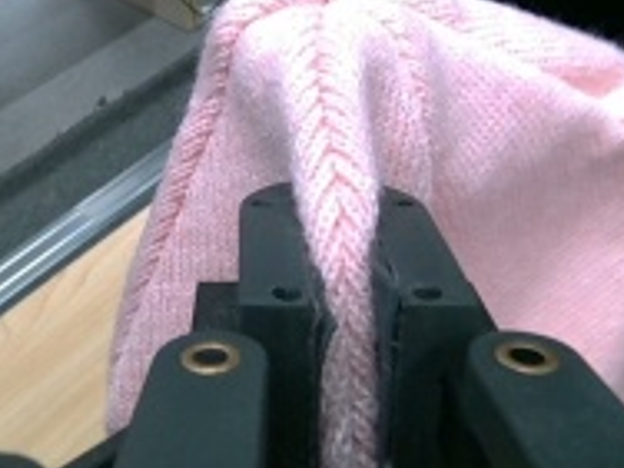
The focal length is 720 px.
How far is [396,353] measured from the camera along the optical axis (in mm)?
83

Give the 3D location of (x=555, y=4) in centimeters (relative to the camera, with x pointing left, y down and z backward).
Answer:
(-43.3, -41.0, -130.5)

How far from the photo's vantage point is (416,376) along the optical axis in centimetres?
8.2

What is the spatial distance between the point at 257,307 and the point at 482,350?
0.078 ft

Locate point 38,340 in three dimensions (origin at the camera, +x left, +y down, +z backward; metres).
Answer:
(0.198, 0.076, -0.508)

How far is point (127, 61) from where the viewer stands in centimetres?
171.4

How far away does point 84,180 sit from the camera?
4.767 feet

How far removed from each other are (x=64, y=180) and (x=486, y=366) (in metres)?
1.486

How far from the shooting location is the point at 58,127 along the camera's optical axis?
5.124 ft

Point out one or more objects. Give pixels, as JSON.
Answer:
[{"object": "pink knitted beanie", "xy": [526, 167]}]

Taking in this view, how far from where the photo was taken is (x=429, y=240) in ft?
0.304

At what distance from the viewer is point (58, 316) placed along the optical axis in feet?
1.707

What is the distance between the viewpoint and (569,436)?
6.2 cm

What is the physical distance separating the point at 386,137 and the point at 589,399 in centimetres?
5.6

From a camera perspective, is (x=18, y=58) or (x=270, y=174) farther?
(x=18, y=58)

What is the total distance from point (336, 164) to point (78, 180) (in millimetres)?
1446

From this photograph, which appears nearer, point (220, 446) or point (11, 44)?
point (220, 446)

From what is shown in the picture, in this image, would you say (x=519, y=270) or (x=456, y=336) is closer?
(x=456, y=336)
